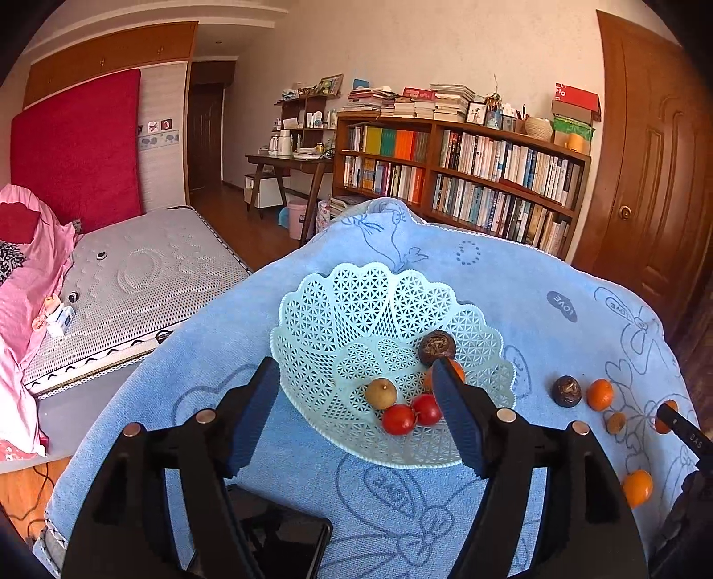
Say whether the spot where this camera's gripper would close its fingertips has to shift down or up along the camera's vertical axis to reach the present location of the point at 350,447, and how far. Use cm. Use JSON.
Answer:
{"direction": "down", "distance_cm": 5.8}

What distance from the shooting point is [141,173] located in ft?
7.513

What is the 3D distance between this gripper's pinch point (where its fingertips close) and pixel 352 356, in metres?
0.133

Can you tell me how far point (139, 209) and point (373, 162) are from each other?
100.02 inches

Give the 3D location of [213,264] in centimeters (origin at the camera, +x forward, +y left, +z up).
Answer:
(112.0, 63.4, 12.3)

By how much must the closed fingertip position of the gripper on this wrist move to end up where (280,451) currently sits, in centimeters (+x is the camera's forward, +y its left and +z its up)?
(4.3, 5.4, -8.3)

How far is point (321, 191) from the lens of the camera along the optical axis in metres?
2.178

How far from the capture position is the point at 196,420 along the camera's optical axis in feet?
0.226

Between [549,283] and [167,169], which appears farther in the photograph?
[167,169]

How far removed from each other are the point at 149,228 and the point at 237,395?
203.5 cm

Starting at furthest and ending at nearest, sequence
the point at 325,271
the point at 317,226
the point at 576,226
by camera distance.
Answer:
1. the point at 317,226
2. the point at 576,226
3. the point at 325,271

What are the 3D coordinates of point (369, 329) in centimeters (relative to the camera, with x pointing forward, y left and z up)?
(29.1, -1.7, -4.0)

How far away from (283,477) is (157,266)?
1275mm

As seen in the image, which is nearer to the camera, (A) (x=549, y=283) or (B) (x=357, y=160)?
(A) (x=549, y=283)

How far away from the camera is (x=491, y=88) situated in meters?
1.059

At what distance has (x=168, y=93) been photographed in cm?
203.7

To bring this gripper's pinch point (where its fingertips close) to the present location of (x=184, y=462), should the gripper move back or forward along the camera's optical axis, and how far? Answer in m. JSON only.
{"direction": "back", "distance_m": 0.079}

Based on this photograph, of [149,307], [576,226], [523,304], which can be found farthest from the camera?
[576,226]

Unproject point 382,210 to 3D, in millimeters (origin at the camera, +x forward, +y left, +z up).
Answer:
(454, -48, 139)

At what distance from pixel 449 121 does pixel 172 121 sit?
3.157m

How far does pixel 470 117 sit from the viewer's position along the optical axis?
1.083 meters

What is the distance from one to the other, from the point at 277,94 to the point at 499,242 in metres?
3.363

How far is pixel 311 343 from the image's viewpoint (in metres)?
0.245

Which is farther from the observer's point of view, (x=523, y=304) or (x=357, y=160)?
(x=357, y=160)

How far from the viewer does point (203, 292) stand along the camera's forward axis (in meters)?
0.933

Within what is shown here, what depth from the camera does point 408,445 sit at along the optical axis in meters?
0.185

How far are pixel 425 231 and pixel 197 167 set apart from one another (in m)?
5.404
